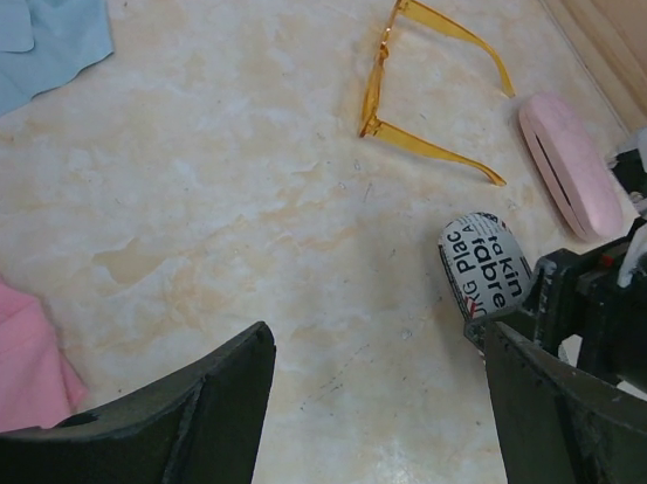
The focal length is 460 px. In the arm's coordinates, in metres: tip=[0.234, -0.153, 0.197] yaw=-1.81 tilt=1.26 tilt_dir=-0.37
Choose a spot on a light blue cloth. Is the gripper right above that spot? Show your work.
Light blue cloth: pixel (70, 22)
Where the gripper would land: (286, 393)
Gap right in the image ≈ -0.175 m
Gap up in the image ≈ 0.251 m
Image right, in the arm's axes = (cos(yaw), sin(yaw)) = (cos(-1.81), sin(-1.81)) = (-0.237, -0.972)
Image up, in the arm's axes = (-sin(yaw), cos(yaw)) = (0.972, -0.237)
Move = gap right * image right + gap up * image up = -0.175 * (-0.237, -0.972) + 0.251 * (0.972, -0.237) = (0.285, 0.111) m
New position = tip + move = (0.234, -0.153) + (0.285, 0.111) = (0.519, -0.042) m
Length of the move = sqrt(0.285^2 + 0.111^2) = 0.306 m
Lined up (within 0.02 m)? 0.306 >= 0.02, so no
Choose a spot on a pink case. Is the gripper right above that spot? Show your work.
Pink case: pixel (577, 175)
Where the gripper would land: (286, 393)
Gap right in the image ≈ 0.248 m
Gap up in the image ≈ 0.202 m
Image right, in the arm's axes = (cos(yaw), sin(yaw)) = (cos(-1.81), sin(-1.81)) = (-0.237, -0.972)
Image up, in the arm's axes = (-sin(yaw), cos(yaw)) = (0.972, -0.237)
Move = gap right * image right + gap up * image up = 0.248 * (-0.237, -0.972) + 0.202 * (0.972, -0.237) = (0.138, -0.289) m
New position = tip + move = (0.234, -0.153) + (0.138, -0.289) = (0.372, -0.442) m
Length of the move = sqrt(0.138^2 + (-0.289)^2) = 0.320 m
Lined up (within 0.02 m)? 0.320 >= 0.02, so no
